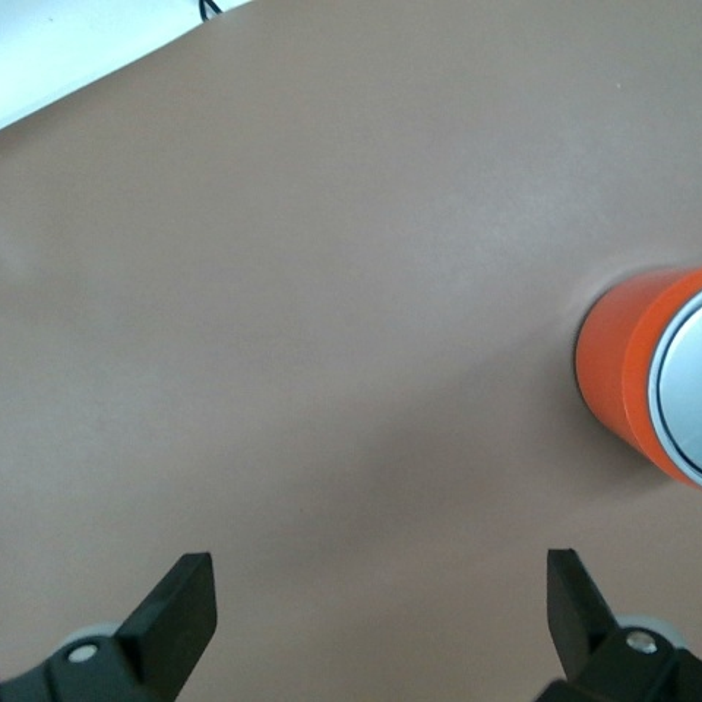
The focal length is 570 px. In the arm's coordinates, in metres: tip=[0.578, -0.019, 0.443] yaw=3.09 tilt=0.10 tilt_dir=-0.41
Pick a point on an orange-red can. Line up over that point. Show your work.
Orange-red can: at (635, 373)
Spot straight below the gripper: (444, 375)
Gap right in the image ≈ 0.147 m
Gap up in the image ≈ 0.023 m
Image right, in the arm's axes = (cos(yaw), sin(yaw)) = (cos(3.09), sin(3.09)) = (-0.999, 0.052)
Image up, in the arm's axes = (-sin(yaw), cos(yaw)) = (-0.052, -0.999)
Move = gap right · image right + gap up · image up = 0.147 · (-0.999, 0.052) + 0.023 · (-0.052, -0.999) = (-0.148, -0.015) m
New position = tip + move = (0.578, -0.019) + (-0.148, -0.015) = (0.430, -0.034) m
Distance to move = √((-0.148)² + (-0.015)²) = 0.149 m
Lined up already (within 0.02 m)? 0.149 ≥ 0.02, so no
